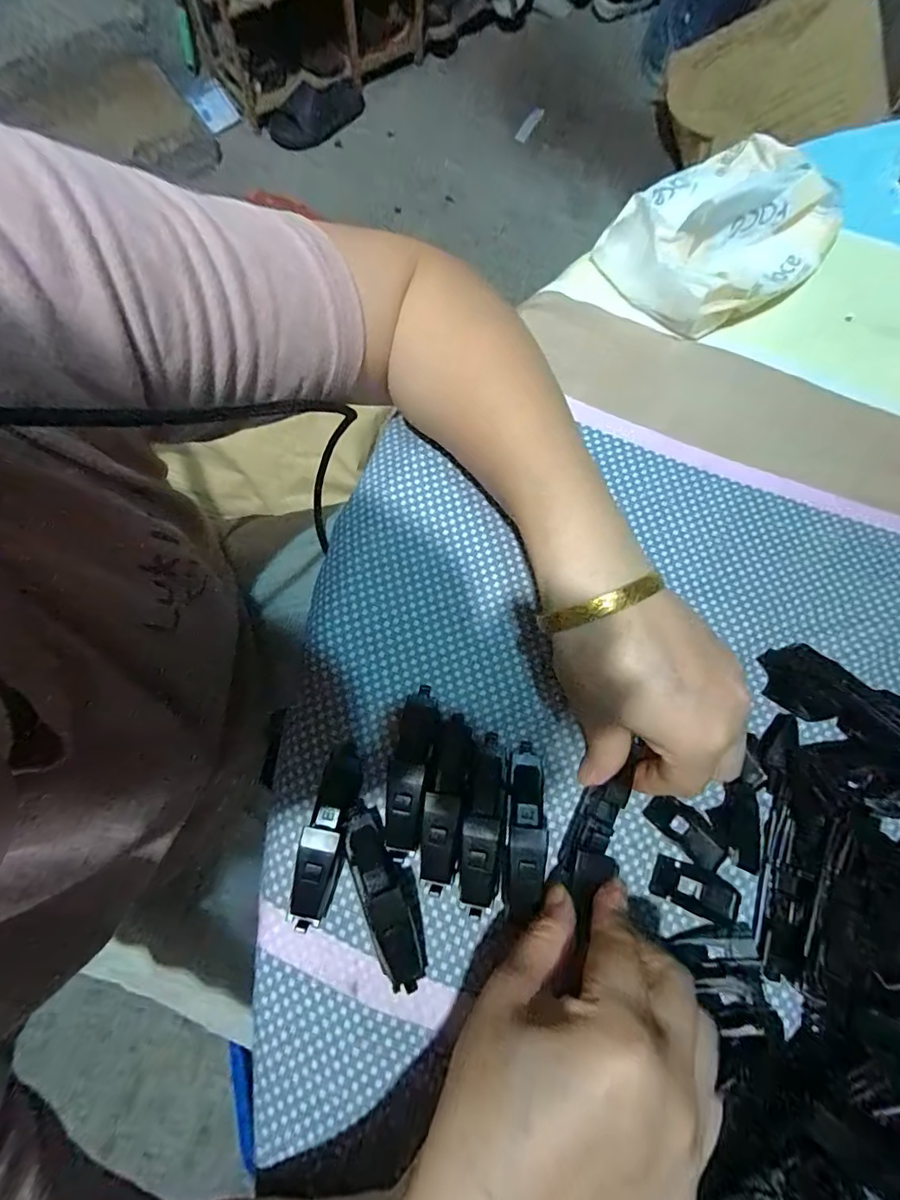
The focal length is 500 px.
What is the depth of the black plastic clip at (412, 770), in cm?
24.7
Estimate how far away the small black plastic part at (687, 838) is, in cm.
24.9
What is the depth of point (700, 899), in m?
0.240
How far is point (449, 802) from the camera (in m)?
0.231
